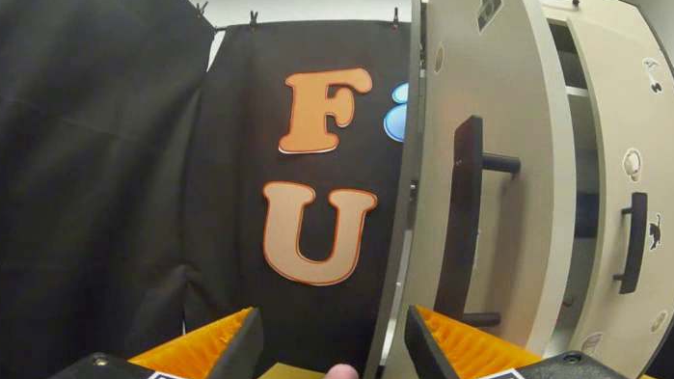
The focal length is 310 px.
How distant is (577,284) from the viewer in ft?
1.695

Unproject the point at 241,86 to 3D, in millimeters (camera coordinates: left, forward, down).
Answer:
(304, 890, -365)

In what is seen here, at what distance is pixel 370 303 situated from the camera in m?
0.793

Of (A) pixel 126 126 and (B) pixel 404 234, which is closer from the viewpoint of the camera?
(B) pixel 404 234

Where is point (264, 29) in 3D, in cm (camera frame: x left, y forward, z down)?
(26.1, 93.8, -64.0)

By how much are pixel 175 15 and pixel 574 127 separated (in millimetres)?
1053

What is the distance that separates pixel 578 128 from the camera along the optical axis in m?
0.438

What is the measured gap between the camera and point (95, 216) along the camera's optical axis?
0.485 meters

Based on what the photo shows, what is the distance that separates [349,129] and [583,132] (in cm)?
58.8

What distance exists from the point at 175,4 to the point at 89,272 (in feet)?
2.766

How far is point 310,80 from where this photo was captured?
860 mm

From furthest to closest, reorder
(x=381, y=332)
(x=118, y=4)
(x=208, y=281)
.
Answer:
(x=208, y=281), (x=118, y=4), (x=381, y=332)

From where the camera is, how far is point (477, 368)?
83mm

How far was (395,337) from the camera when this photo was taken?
35.7 centimetres

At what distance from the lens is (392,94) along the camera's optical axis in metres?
0.817

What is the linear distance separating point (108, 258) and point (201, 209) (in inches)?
12.49

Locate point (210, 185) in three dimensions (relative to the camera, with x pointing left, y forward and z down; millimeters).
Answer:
(348, 802, -7)

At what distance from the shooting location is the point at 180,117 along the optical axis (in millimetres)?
774

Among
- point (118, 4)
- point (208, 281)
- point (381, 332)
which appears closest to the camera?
point (381, 332)

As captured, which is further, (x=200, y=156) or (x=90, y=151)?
(x=200, y=156)

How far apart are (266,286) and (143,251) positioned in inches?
14.52

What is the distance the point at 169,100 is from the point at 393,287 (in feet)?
2.452
